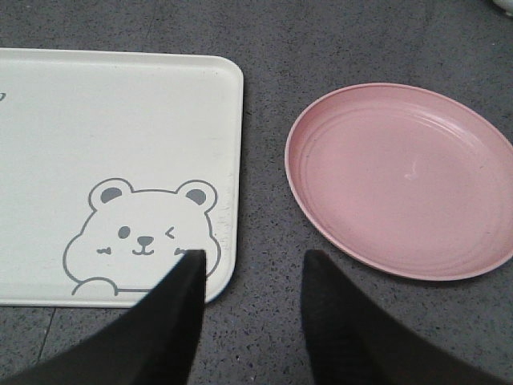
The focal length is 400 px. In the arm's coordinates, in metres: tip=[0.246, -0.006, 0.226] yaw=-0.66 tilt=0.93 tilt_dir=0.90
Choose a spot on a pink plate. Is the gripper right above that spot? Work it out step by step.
Pink plate: pixel (399, 172)
Going straight down, the gripper lands at: (247, 362)
Gap right in the image ≈ 0.131 m
Gap up in the image ≈ 0.155 m
Image right, in the arm's axes = (cos(yaw), sin(yaw)) = (cos(-0.66), sin(-0.66)) = (0.790, -0.613)
Image up, in the arm's axes = (-sin(yaw), cos(yaw)) = (0.613, 0.790)
Move = gap right * image right + gap up * image up = 0.131 * (0.790, -0.613) + 0.155 * (0.613, 0.790) = (0.199, 0.042) m
Goal = tip + move = (0.246, -0.006) + (0.199, 0.042) = (0.445, 0.036) m
Length of the move = sqrt(0.199^2 + 0.042^2) = 0.203 m
Lined up (within 0.02 m)? 0.203 >= 0.02, so no
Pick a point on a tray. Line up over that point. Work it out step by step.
Tray: pixel (120, 142)
Going straight down, the gripper lands at: (247, 362)
Gap right in the image ≈ -0.119 m
Gap up in the image ≈ 0.184 m
Image right, in the arm's axes = (cos(yaw), sin(yaw)) = (cos(-0.66), sin(-0.66)) = (0.790, -0.613)
Image up, in the arm's axes = (-sin(yaw), cos(yaw)) = (0.613, 0.790)
Move = gap right * image right + gap up * image up = -0.119 * (0.790, -0.613) + 0.184 * (0.613, 0.790) = (0.019, 0.218) m
Goal = tip + move = (0.246, -0.006) + (0.019, 0.218) = (0.265, 0.212) m
Length of the move = sqrt(0.019^2 + 0.218^2) = 0.219 m
Lined up already (within 0.02 m)? 0.219 >= 0.02, so no
